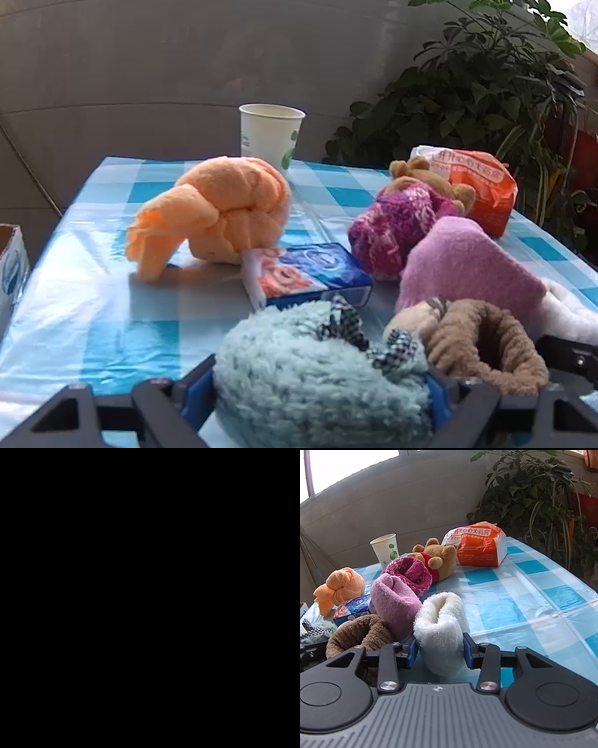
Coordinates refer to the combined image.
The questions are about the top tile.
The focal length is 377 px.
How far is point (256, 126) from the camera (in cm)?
35.6
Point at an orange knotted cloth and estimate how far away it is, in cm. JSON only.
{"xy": [220, 214], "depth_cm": 23.1}
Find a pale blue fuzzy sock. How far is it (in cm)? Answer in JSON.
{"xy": [315, 374], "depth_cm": 10.2}
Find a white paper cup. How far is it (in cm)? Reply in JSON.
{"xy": [270, 133], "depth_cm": 35.9}
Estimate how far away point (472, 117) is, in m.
0.713
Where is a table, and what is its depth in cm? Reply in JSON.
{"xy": [109, 324], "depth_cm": 18.6}
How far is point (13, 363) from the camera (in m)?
0.143
